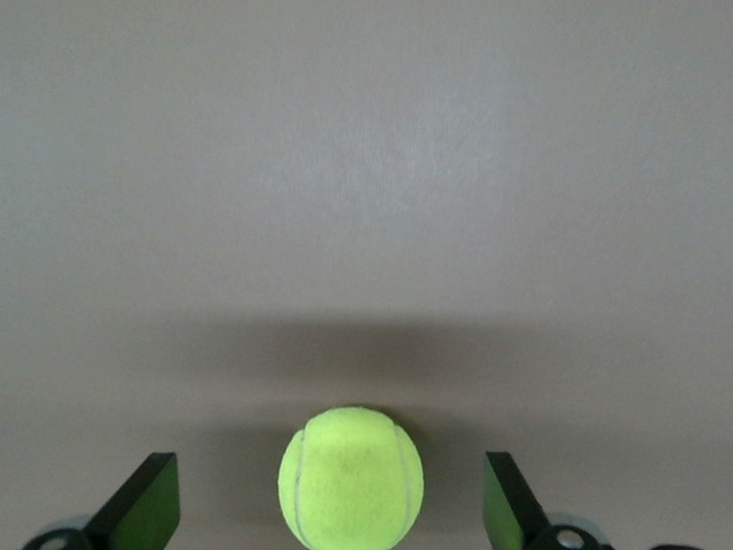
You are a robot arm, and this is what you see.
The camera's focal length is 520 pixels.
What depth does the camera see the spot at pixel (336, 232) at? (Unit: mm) Close to 263 mm.
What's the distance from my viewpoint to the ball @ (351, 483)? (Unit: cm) The depth is 21.8 cm.
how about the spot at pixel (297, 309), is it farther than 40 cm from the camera No
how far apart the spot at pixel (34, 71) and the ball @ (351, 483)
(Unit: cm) My estimate is 25.6 cm.
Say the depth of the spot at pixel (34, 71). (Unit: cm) The depth is 26.1 cm.
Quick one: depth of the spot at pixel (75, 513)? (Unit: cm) It's roughly 27.6 cm from the lens.
